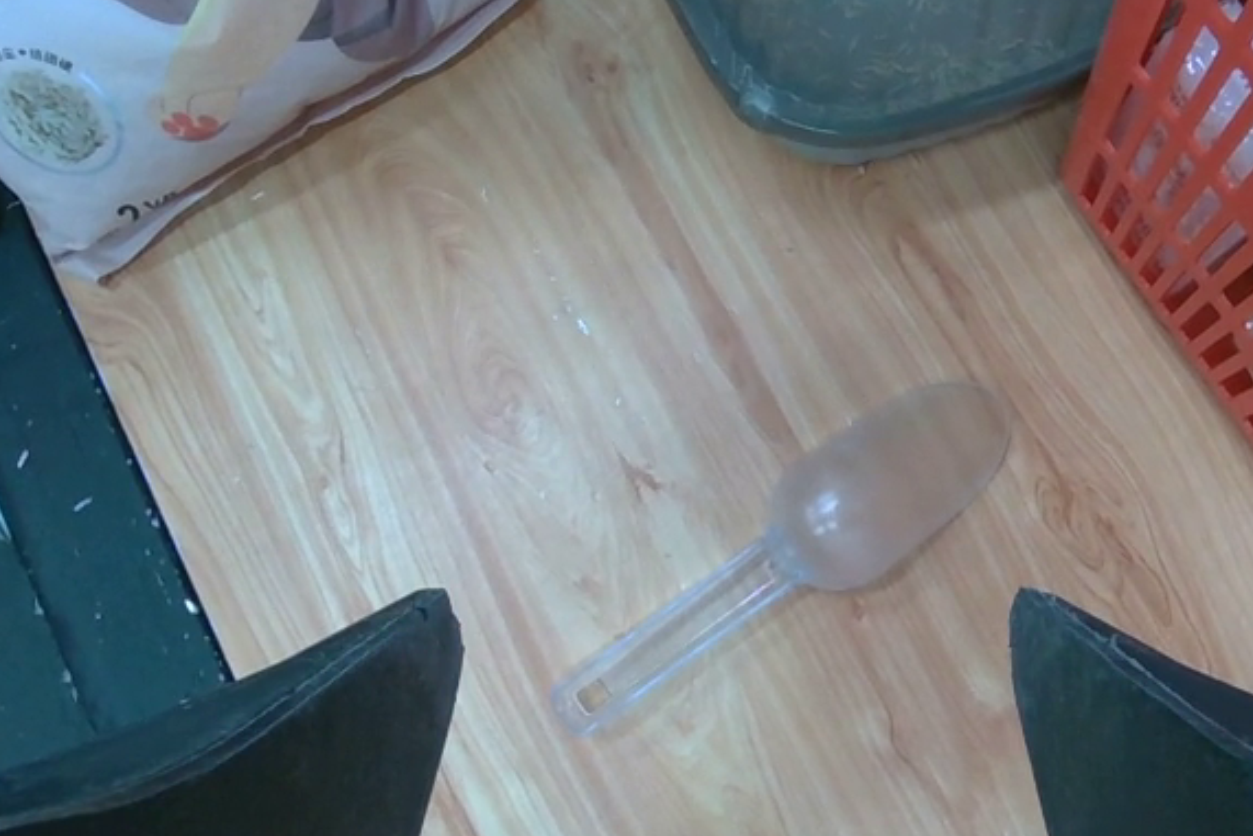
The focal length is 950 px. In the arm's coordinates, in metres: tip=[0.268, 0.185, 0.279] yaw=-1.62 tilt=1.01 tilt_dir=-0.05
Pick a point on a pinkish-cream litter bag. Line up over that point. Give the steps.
Pinkish-cream litter bag: at (113, 86)
Where the gripper would land: (728, 624)
Error right in the picture ≈ -0.240 m
Error up in the picture ≈ 0.209 m
Picture right, in the arm's axes = (cos(yaw), sin(yaw)) = (cos(-1.62), sin(-1.62)) = (-0.049, -0.999)
Picture up, in the arm's axes = (-sin(yaw), cos(yaw)) = (0.999, -0.049)
Move = error right × picture right + error up × picture up = -0.240 × (-0.049, -0.999) + 0.209 × (0.999, -0.049) = (0.221, 0.230) m
New position = tip + move = (0.268, 0.185) + (0.221, 0.230) = (0.489, 0.415) m
Length of the move = √(0.221² + 0.230²) = 0.319 m
Lined up before moving (within 0.02 m)? 0.319 ≥ 0.02, so no
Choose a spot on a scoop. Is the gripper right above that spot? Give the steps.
Scoop: at (883, 486)
Where the gripper would land: (728, 624)
Error right in the picture ≈ 0.066 m
Error up in the picture ≈ 0.058 m
Picture right, in the arm's axes = (cos(yaw), sin(yaw)) = (cos(-1.62), sin(-1.62)) = (-0.049, -0.999)
Picture up, in the arm's axes = (-sin(yaw), cos(yaw)) = (0.999, -0.049)
Move = error right × picture right + error up × picture up = 0.066 × (-0.049, -0.999) + 0.058 × (0.999, -0.049) = (0.055, -0.069) m
New position = tip + move = (0.268, 0.185) + (0.055, -0.069) = (0.323, 0.116) m
Length of the move = √(0.055² + (-0.069)²) = 0.088 m
Lined up (within 0.02 m)? 0.088 ≥ 0.02, so no
